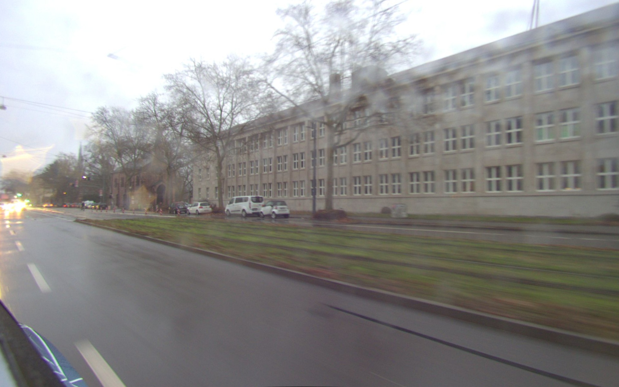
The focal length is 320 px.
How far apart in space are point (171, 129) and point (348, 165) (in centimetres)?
1852

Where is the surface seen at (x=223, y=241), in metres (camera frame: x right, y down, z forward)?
(-2.53, 1.49, 10.10)

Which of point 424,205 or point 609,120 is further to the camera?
point 424,205

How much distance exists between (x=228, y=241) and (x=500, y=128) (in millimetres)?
27743

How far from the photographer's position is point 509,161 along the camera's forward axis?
79.5ft

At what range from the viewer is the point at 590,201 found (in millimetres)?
20617

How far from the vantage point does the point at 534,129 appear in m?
23.1

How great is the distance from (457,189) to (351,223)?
11204mm

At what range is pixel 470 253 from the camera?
7.78 m

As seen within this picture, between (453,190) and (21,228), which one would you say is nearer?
(21,228)

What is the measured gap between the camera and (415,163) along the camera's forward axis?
29684mm

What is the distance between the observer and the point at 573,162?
21.7m

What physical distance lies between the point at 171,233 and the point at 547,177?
24615mm

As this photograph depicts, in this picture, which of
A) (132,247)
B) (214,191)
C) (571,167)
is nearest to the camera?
(132,247)

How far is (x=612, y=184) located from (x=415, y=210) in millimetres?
13071

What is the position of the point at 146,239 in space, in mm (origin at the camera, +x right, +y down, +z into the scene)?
(-5613, 1611, 11427)

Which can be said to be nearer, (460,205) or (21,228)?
(21,228)

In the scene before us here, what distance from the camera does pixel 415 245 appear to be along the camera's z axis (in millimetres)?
9235

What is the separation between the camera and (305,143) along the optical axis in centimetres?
4048

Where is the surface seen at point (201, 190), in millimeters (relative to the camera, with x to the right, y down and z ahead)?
(-19638, -348, 60843)

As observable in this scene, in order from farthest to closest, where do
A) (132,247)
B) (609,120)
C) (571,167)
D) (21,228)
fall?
(571,167), (609,120), (21,228), (132,247)

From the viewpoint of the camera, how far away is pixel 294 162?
4219 centimetres

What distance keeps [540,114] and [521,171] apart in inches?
280
